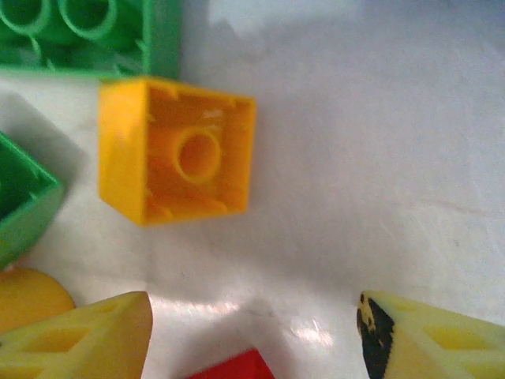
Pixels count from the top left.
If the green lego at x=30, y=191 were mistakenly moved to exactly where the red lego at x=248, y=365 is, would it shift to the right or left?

right

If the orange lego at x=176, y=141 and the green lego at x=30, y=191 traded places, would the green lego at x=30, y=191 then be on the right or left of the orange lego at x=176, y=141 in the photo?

right

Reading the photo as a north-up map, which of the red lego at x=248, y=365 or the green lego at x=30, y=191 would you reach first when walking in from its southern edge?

the red lego

